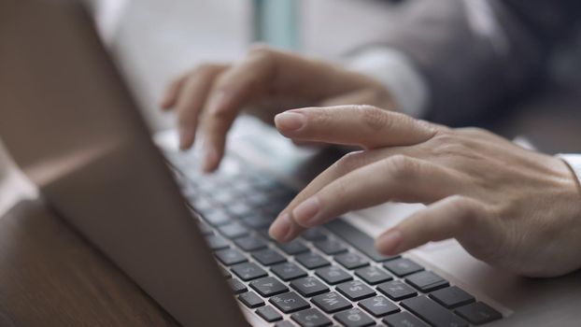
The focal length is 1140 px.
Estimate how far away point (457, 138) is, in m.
0.60
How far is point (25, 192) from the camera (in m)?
0.70
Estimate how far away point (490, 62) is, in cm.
90.7
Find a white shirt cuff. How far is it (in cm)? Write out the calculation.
Location: (395, 78)
Opposite edges: (363, 50), (426, 106)
Size in pixels = √((426 − 363)² + (106 − 50)²) = 84 px
Real size ≈ 6.2 cm
Depth = focal length × real size / size in pixels = 1140 × 6.2 / 84 = 84.1 cm
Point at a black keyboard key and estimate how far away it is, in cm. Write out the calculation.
Location: (357, 239)
Opposite edges: (331, 221), (391, 259)
Size in pixels = √((391 − 331)² + (259 − 221)²) = 71 px
Real size ≈ 3.9 cm
Depth = focal length × real size / size in pixels = 1140 × 3.9 / 71 = 62.6 cm
